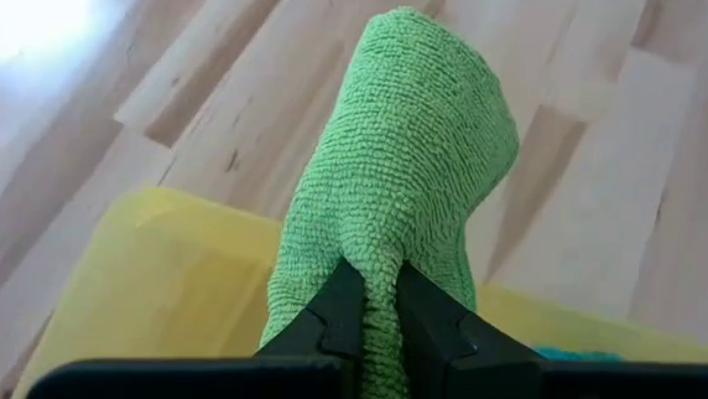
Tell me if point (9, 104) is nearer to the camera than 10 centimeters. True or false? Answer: false
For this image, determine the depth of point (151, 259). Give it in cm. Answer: 20.7 centimeters
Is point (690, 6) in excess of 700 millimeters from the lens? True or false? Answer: false
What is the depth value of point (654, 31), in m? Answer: 0.277 meters
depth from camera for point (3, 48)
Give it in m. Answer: 0.246 meters
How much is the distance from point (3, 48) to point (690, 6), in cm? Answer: 45.7 centimeters
